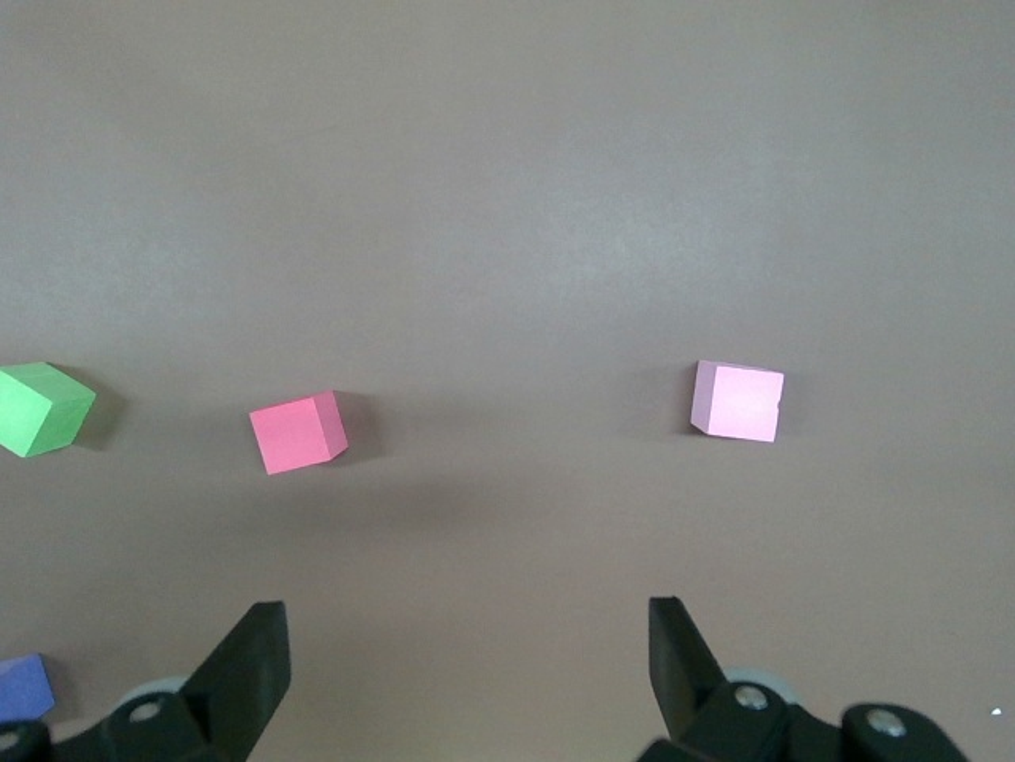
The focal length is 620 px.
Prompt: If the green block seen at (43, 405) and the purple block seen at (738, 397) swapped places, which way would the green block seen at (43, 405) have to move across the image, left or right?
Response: right

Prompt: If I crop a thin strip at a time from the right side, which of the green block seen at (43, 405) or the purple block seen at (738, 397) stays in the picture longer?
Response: the green block

